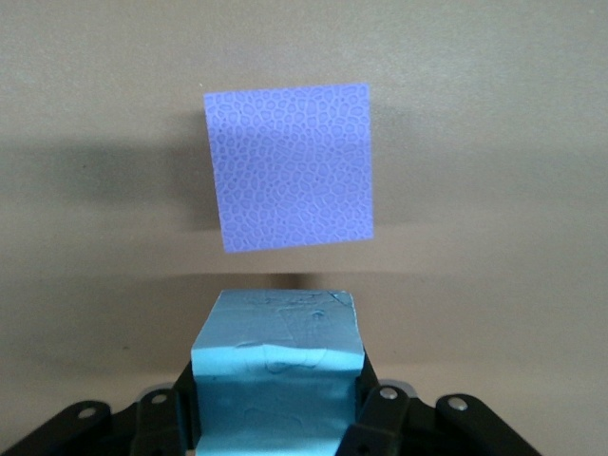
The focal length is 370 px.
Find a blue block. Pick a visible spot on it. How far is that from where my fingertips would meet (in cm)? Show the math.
Where the fingertips would meet: at (282, 363), depth ≈ 16.4 cm
Blue block: at (277, 353), depth ≈ 12.3 cm
Forward = object depth - fingertip depth = 12.3 - 16.4 = -4.1 cm
Right of the fingertips ≈ 0.1 cm
Down from the fingertips ≈ -1.8 cm
Straight-line distance = √(forward² + right² + down²) = √((-4.1)² + 0.1² + (-1.8)²) = 4.5 cm
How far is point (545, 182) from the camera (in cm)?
21.2
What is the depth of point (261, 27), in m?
0.177
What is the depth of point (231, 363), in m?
0.122
